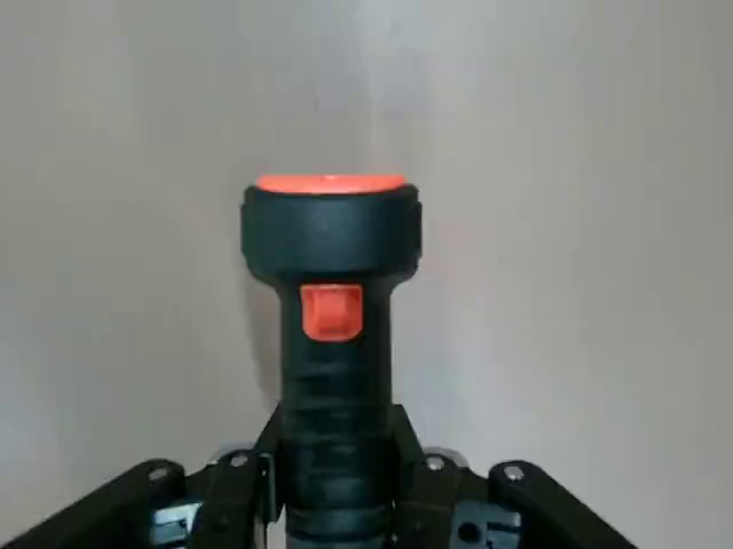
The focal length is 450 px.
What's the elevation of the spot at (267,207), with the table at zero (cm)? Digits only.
12.7
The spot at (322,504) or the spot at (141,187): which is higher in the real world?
spot at (322,504)
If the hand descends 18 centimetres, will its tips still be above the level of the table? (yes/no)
no
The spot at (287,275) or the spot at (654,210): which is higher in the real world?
spot at (287,275)
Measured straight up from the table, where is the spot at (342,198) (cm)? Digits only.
12.9
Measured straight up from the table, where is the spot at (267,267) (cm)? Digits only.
12.9
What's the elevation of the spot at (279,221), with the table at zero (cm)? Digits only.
12.9
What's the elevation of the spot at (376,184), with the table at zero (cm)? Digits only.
12.3
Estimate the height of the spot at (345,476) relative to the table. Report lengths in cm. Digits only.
13.8
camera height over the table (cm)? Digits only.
23.5
